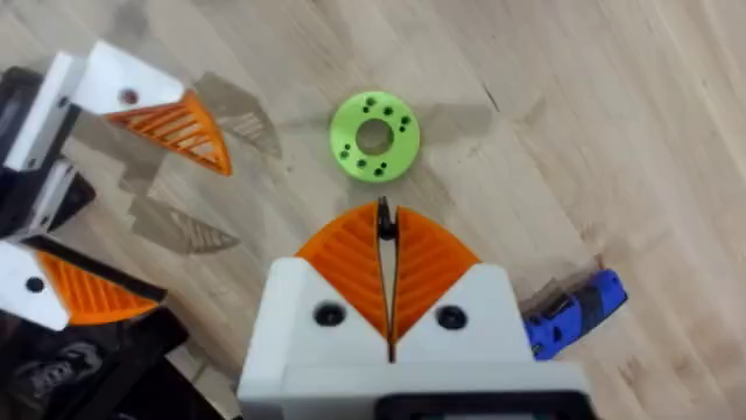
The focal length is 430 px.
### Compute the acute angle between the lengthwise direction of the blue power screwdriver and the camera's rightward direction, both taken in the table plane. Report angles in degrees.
32°

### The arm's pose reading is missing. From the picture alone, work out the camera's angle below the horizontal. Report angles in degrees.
76°

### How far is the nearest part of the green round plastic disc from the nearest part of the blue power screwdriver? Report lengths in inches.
8.2 inches

